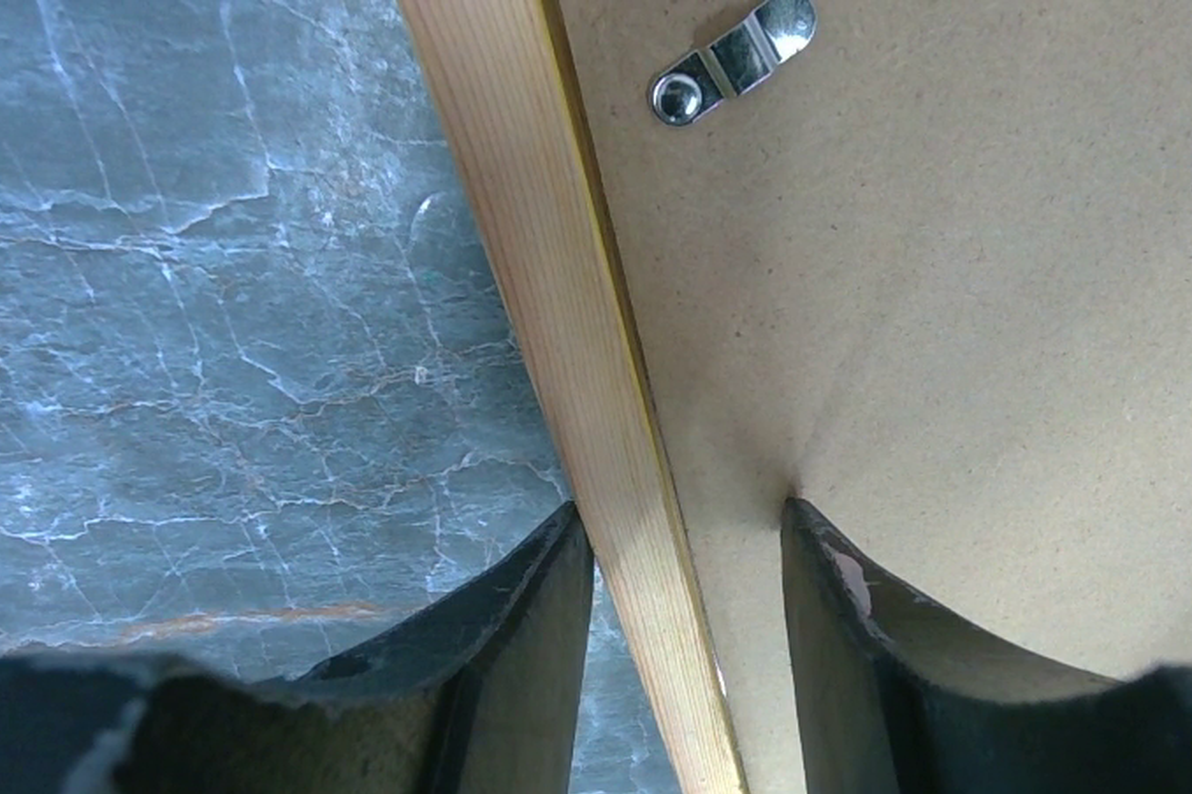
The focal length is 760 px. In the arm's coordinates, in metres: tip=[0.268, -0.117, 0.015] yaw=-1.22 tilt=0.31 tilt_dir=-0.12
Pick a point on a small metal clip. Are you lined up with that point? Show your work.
Small metal clip: pixel (723, 69)
Spot straight below the gripper: (681, 496)
Error right in the image ≈ 0.006 m
Error up in the image ≈ 0.081 m
Image right, in the arm's axes = (cos(yaw), sin(yaw)) = (cos(-1.22), sin(-1.22)) = (0.344, -0.939)
Image up, in the arm's axes = (-sin(yaw), cos(yaw)) = (0.939, 0.344)
Move = error right × image right + error up × image up = 0.006 × (0.344, -0.939) + 0.081 × (0.939, 0.344) = (0.078, 0.022) m
New position = tip + move = (0.268, -0.117) + (0.078, 0.022) = (0.346, -0.095) m
Length of the move = √(0.078² + 0.022²) = 0.081 m
Lined up (within 0.02 m)? 0.081 ≥ 0.02, so no
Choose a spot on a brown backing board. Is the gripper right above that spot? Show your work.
Brown backing board: pixel (1027, 253)
Spot straight below the gripper: (681, 496)
Error right in the image ≈ 0.060 m
Error up in the image ≈ 0.050 m
Image right, in the arm's axes = (cos(yaw), sin(yaw)) = (cos(-1.22), sin(-1.22)) = (0.344, -0.939)
Image up, in the arm's axes = (-sin(yaw), cos(yaw)) = (0.939, 0.344)
Move = error right × image right + error up × image up = 0.060 × (0.344, -0.939) + 0.050 × (0.939, 0.344) = (0.068, -0.039) m
New position = tip + move = (0.268, -0.117) + (0.068, -0.039) = (0.336, -0.156) m
Length of the move = √(0.068² + (-0.039)²) = 0.078 m
Lined up (within 0.02 m)? 0.078 ≥ 0.02, so no
